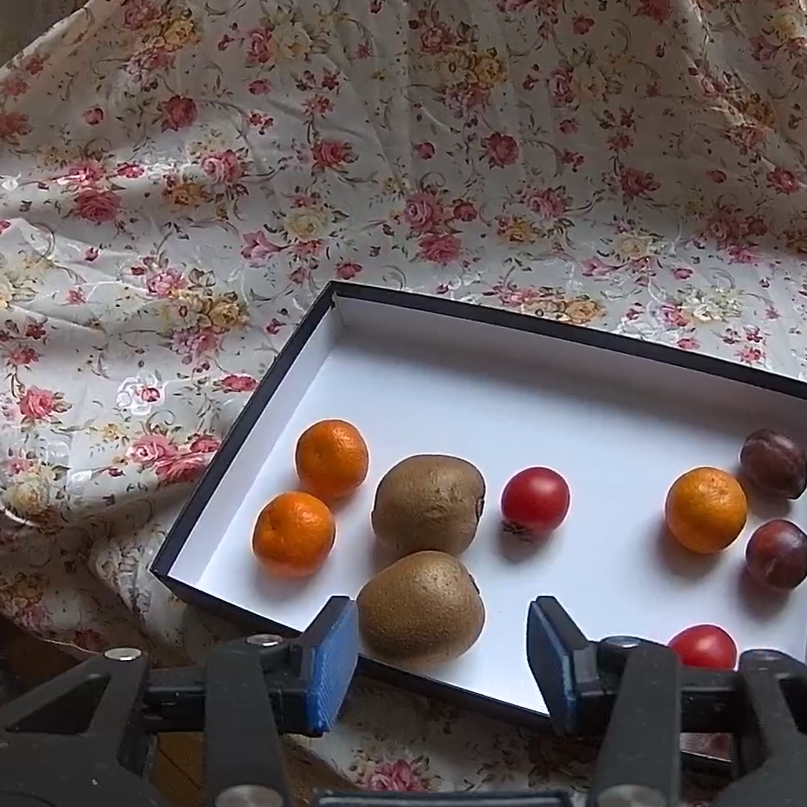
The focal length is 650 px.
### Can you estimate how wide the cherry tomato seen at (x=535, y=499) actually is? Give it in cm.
3.3 cm

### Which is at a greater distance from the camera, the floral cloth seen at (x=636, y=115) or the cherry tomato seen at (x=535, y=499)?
the floral cloth

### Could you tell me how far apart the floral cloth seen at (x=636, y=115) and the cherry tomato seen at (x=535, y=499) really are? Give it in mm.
316 mm

